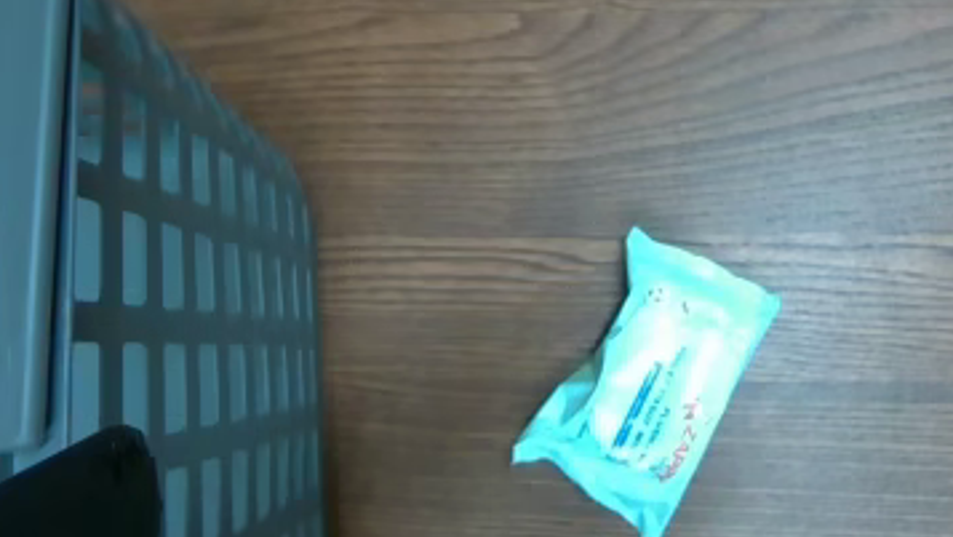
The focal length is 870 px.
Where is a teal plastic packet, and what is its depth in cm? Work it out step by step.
Position in the image: (623, 426)
Edges: (587, 493), (711, 263)
Span in pixels = sqrt((711 - 587)**2 + (493 - 263)**2) = 261 px
True span ~ 12.3 cm
Depth = focal length * true span / span in pixels = 870 * 12.3 / 261 = 41.0 cm
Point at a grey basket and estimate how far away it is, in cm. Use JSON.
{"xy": [28, 220], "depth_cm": 17.0}
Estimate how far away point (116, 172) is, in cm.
23.5
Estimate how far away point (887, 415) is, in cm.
42.1
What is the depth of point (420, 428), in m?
0.434
